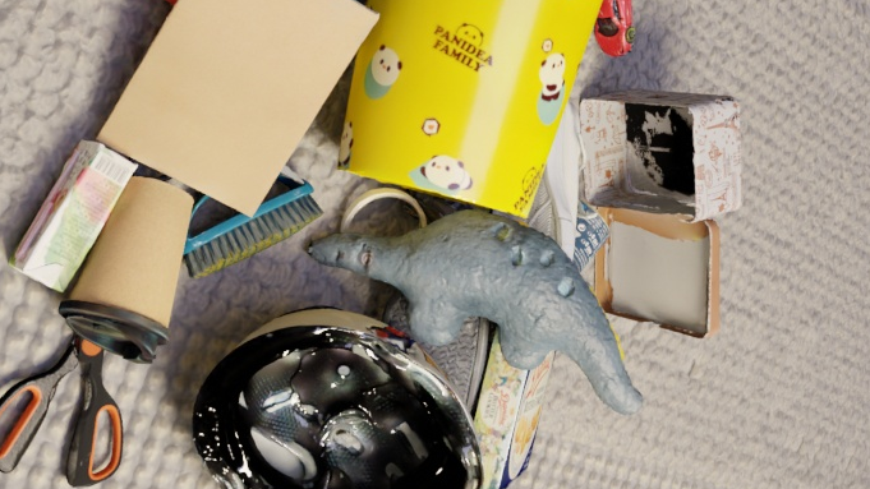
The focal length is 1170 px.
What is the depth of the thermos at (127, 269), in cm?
98.1
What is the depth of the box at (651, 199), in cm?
130.9
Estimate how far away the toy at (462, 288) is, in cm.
111.6
